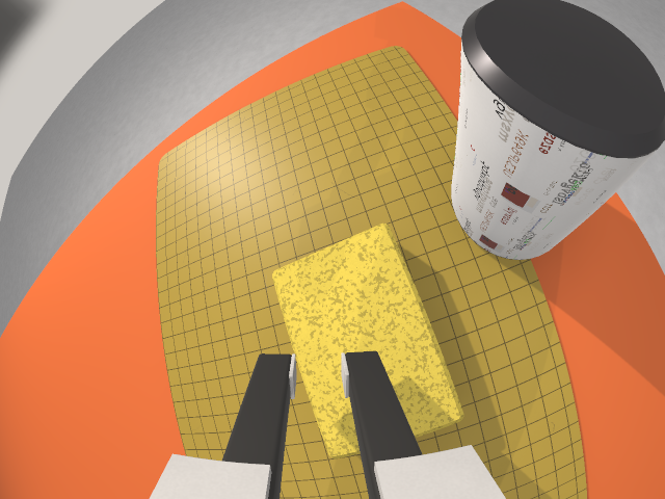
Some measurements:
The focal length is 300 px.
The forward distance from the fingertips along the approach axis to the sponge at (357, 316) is 20 mm.
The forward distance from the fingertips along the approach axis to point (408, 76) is 102 mm.
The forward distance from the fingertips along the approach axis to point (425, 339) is 5 mm.
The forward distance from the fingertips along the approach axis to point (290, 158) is 105 mm.
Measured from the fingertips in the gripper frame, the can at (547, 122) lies 54 mm right, 85 mm up and 55 mm back.
